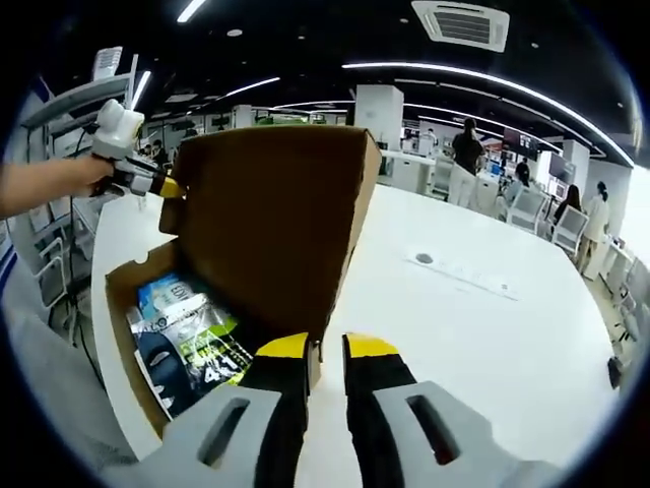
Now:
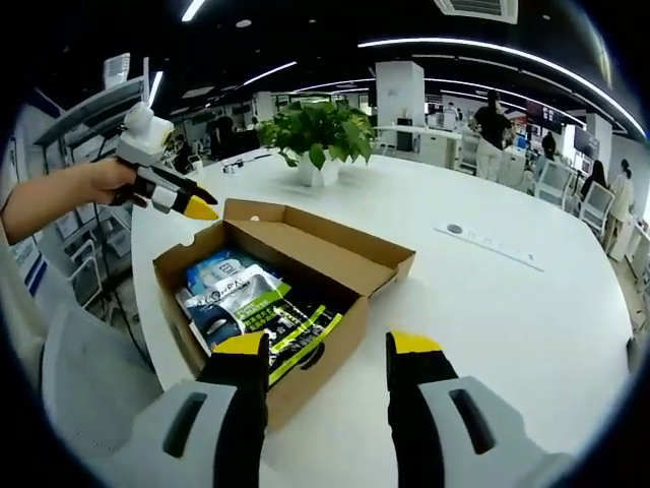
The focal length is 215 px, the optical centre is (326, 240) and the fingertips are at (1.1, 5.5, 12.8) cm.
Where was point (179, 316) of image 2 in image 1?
[126, 340]
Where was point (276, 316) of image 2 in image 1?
[220, 354]
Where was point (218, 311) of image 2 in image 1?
[163, 341]
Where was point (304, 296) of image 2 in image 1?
[251, 334]
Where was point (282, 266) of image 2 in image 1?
[231, 297]
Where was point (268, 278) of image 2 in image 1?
[216, 309]
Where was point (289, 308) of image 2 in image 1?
[235, 346]
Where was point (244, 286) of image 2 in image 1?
[191, 315]
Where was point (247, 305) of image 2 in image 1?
[191, 338]
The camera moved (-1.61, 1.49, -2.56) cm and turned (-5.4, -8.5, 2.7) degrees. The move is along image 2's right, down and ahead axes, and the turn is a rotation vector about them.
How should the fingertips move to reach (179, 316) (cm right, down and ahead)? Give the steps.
Match in image 1: (126, 340)
Lens distortion: too large to triangulate
Estimated depth ~ 20.8 cm
Right of the camera ~ -18.2 cm
Down from the camera ~ 9.5 cm
Offset = (right, down, depth) - fingertips = (-18.2, 9.5, 20.8) - (1.1, 5.5, 12.8) = (-19.3, 4.0, 8.0) cm
Between the fingers? no
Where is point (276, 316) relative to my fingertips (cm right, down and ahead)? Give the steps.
Match in image 1: (220, 354)
Lens distortion: too large to triangulate
Estimated depth ~ 20.9 cm
Right of the camera ~ -5.2 cm
Down from the camera ~ 7.9 cm
Offset = (right, down, depth) - fingertips = (-5.2, 7.9, 20.9) - (1.1, 5.5, 12.8) = (-6.3, 2.4, 8.1) cm
Between the fingers? no
